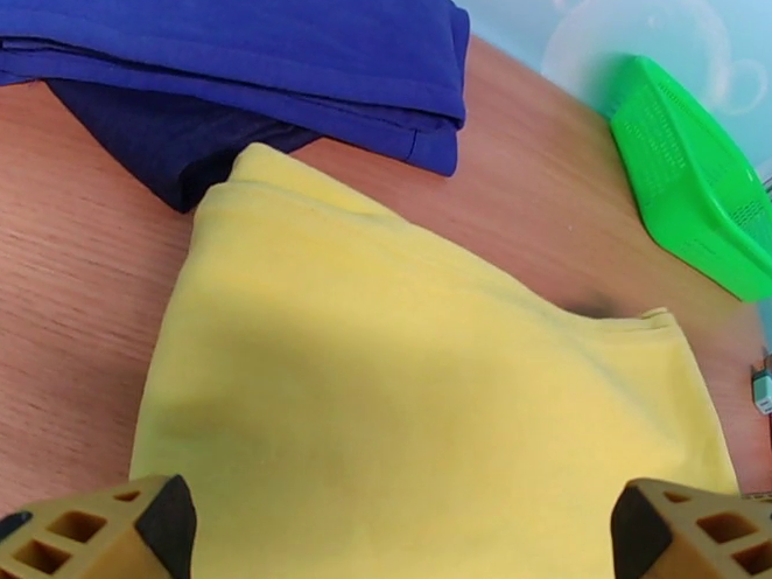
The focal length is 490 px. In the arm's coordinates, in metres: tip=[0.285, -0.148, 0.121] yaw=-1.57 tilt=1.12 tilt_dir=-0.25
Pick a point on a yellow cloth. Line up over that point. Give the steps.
Yellow cloth: at (405, 441)
Spot straight below the gripper: (300, 532)
Offset right in the picture ≈ 0.040 m
Offset up in the picture ≈ 0.041 m
Picture right, in the arm's axes = (cos(yaw), sin(yaw)) = (cos(-1.57), sin(-1.57)) = (0.001, -1.000)
Picture up, in the arm's axes = (-sin(yaw), cos(yaw)) = (1.000, 0.001)
Move = offset right × picture right + offset up × picture up = 0.040 × (0.001, -1.000) + 0.041 × (1.000, 0.001) = (0.041, -0.040) m
Goal = tip + move = (0.285, -0.148) + (0.041, -0.040) = (0.326, -0.188) m
Length of the move = √(0.041² + (-0.040)²) = 0.057 m
Lined up before the move (within 0.02 m)? 0.057 ≥ 0.02, so no
